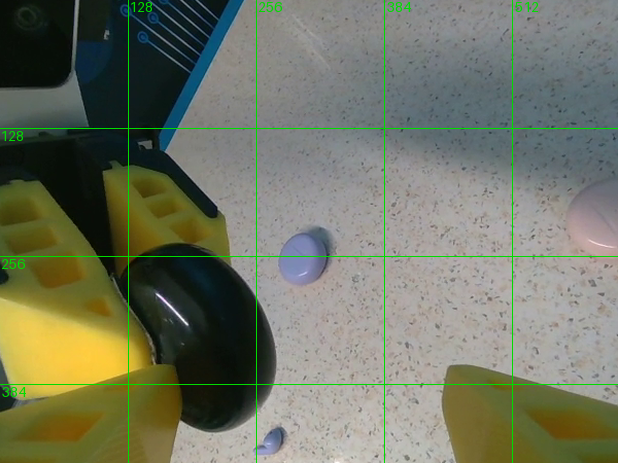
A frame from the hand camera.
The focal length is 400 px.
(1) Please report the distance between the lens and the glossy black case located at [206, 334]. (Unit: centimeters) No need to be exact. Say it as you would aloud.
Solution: Nine centimetres
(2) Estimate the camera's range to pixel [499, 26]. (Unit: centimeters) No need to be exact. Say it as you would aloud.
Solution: Thirty-four centimetres
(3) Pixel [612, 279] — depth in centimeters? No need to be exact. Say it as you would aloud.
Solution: Twenty-three centimetres
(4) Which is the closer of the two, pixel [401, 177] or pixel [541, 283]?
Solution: Pixel [541, 283]
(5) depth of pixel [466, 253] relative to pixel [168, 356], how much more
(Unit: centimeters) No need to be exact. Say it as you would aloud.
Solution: Twenty centimetres
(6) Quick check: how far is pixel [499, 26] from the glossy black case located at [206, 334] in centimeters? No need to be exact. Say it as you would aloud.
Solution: Thirty-seven centimetres
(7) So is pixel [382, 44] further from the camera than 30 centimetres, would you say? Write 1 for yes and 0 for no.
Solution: 1
